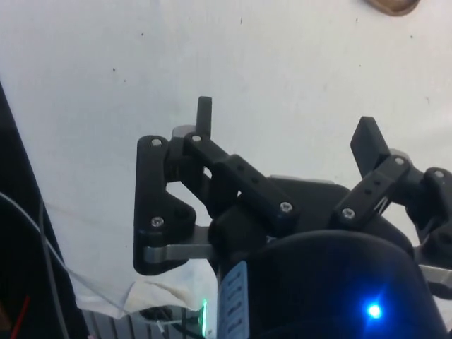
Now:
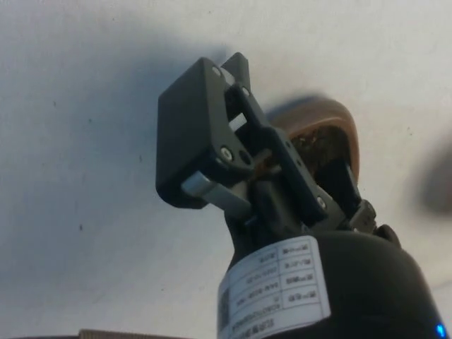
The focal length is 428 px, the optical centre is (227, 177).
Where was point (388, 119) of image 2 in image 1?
out of view
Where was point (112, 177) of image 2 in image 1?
out of view
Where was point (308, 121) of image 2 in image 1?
out of view
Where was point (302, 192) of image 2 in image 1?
moved
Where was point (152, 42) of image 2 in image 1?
out of view
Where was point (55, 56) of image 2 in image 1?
out of view
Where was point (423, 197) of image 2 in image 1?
out of view
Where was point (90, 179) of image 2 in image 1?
out of view
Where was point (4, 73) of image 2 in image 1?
out of view
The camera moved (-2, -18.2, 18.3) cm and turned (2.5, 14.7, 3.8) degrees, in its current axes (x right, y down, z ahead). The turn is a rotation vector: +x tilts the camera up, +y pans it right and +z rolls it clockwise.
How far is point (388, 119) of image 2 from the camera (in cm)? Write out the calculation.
Same point in image 1: out of view, so can't triangulate
Depth by eye ≈ 28.7 cm
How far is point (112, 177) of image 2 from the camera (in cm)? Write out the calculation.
Same point in image 1: out of view, so can't triangulate
Depth by eye ≈ 27.2 cm
